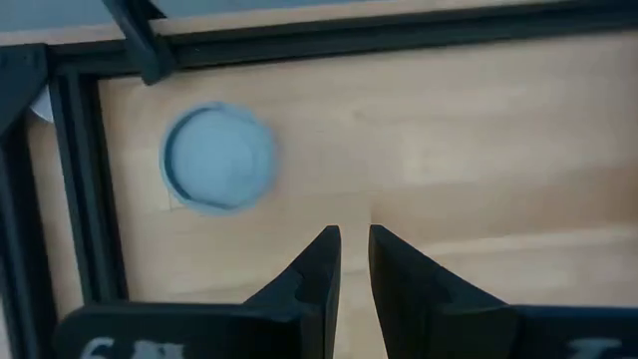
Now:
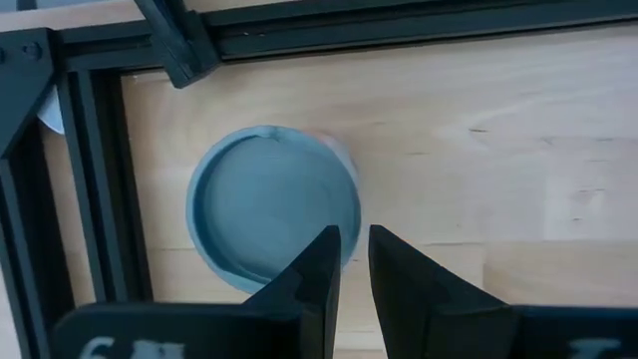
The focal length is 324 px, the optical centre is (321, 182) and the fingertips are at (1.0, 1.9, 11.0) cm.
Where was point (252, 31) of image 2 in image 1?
[203, 48]
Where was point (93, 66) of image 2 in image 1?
[80, 71]
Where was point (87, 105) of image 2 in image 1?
[74, 99]
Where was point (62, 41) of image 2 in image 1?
[55, 53]
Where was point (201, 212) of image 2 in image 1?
[170, 164]
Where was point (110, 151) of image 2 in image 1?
[90, 135]
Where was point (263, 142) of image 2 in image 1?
[212, 114]
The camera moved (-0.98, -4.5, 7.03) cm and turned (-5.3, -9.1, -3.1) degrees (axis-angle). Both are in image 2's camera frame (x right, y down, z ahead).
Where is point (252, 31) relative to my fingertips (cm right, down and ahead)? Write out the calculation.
Same point in image 1: (203, 48)
Lens distortion: small, but the point shifts too little to triangulate reliably
Estimated depth ≈ 15.1 cm
Right of the camera = (x - centre x) × depth / focal length = (252 - 321) × 15.1 / 324 = -3.2 cm
Down from the camera = (y - centre y) × depth / focal length = (31 - 182) × 15.1 / 324 = -7.0 cm
From the fingertips = (right, down, depth) - fingertips = (-3.2, -7.0, 15.1) - (1.0, 1.9, 11.0) = (-4.2, -8.9, 4.1) cm
If I closed now, would that point be between the fingertips? no
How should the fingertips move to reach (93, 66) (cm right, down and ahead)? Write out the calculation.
Same point in image 1: (80, 71)
Lens distortion: small
Corrected for the turn = (80, 71) rotated by (5.3, 9.1, 3.1) degrees = (152, 38)
Parallax in x = 152 - 93 = 59 px
Pixels from centre = 152 - 321 = -169 px
Depth = (focal length × move right - pixels from centre × move ahead) / parallax = (324 × (-0.98) - (-169) × 7.03) / 59 = (-317.52 - (-1188.07)) / 59 = 870.55 / 59 = 14.8 cm
Right of the camera ≈ -10.6 cm
Down from the camera ≈ -5.4 cm
From the fingertips = (right, down, depth) - fingertips = (-10.6, -5.4, 14.8) - (1.0, 1.9, 11.0) = (-11.6, -7.3, 3.8) cm
If I closed now, would that point be between the fingertips? no
